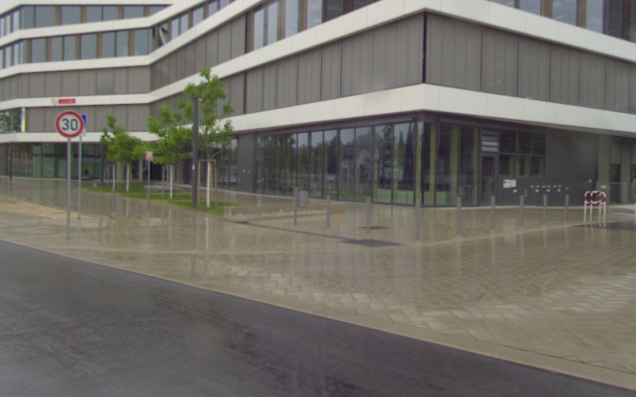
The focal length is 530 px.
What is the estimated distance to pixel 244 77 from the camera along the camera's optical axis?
3845cm

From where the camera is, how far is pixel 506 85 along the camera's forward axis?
2573 centimetres

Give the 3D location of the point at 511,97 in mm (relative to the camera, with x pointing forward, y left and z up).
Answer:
(25714, -9551, 4857)

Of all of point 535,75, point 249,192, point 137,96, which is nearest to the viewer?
point 535,75

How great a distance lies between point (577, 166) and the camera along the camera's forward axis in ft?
84.3

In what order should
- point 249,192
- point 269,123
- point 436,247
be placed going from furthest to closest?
point 249,192 → point 269,123 → point 436,247

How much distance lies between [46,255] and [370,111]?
1784cm

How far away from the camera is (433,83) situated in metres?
22.8

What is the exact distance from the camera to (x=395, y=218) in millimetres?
19543

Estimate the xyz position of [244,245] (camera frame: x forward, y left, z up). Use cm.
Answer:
(1172, 159, -99)

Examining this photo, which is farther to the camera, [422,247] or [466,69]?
[466,69]

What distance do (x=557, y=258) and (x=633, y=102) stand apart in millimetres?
28046

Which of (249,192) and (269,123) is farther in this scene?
(249,192)

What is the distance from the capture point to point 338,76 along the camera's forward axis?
28190mm

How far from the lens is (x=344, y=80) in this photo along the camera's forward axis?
27.9 meters

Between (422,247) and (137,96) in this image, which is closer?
(422,247)

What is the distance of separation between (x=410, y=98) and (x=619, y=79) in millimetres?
16771

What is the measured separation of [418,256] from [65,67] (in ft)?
210

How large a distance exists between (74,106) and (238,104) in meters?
34.0

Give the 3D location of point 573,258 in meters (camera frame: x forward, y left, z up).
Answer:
(9.28, -4.49, -1.02)

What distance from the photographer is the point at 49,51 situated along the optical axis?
65.8m

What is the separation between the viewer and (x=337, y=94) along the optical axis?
28.1 metres

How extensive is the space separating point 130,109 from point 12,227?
48078mm
